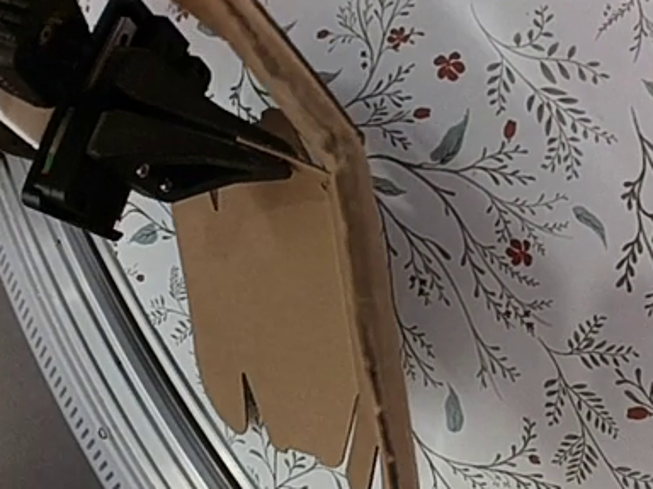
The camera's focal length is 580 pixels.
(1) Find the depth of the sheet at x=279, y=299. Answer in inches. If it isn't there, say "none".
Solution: 13.4 inches.
